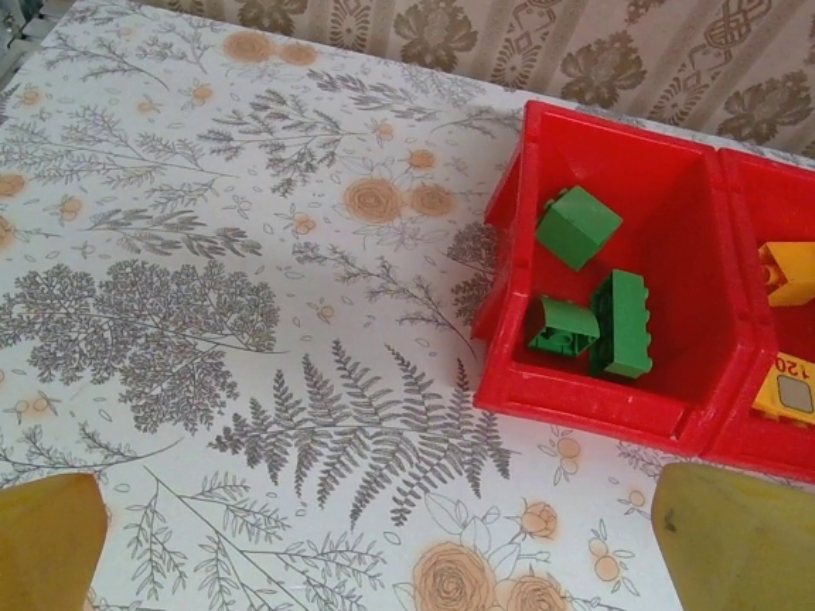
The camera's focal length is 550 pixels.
1. Which is farther from the fingertips of the gripper in this image, the green lego located at (577, 224) or the yellow lego located at (788, 262)?
yellow lego
2. Taking the yellow lego located at (788, 262) as the fixed target, in which direction, right or left, must the red tray located at (662, 181) travel within the frame?
right
